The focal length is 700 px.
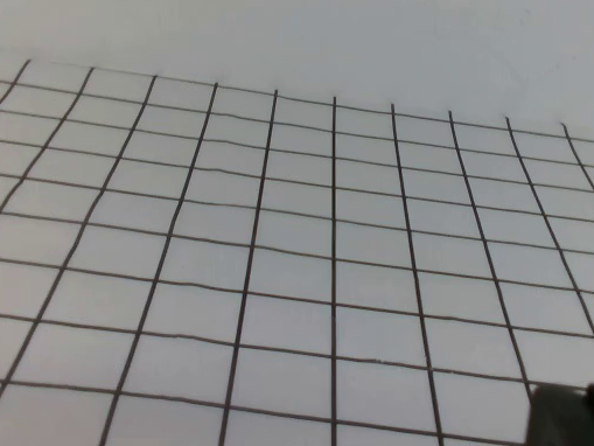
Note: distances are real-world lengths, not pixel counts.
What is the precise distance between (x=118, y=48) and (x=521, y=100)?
336 mm

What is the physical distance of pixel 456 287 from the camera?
42.4cm

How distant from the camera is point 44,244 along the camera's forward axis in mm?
398

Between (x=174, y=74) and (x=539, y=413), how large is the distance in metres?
0.520

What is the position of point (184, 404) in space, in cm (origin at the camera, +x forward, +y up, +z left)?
(32.3, -8.4, 5.2)

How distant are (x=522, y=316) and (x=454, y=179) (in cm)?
14.6

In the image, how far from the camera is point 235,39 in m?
0.567

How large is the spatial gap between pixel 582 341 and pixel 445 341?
83 millimetres

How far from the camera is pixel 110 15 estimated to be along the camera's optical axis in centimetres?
55.6

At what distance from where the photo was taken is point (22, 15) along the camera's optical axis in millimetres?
555

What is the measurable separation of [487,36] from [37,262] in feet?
1.259

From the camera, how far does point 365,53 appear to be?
0.574 metres

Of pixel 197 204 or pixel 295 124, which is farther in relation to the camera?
pixel 295 124

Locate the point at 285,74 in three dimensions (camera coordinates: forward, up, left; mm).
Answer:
(585, 123, 10)

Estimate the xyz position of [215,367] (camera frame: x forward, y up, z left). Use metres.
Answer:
(0.344, -0.071, 0.040)

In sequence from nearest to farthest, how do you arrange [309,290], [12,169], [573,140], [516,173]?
[309,290], [12,169], [516,173], [573,140]

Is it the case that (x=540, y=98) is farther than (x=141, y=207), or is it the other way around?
(x=540, y=98)

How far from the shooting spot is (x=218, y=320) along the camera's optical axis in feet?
1.214

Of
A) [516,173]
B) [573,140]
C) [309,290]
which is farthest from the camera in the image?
[573,140]

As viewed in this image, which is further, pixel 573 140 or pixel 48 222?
pixel 573 140

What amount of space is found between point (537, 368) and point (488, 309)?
46 millimetres

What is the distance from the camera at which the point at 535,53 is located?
22.64 inches

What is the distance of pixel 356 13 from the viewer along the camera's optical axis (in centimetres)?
55.4
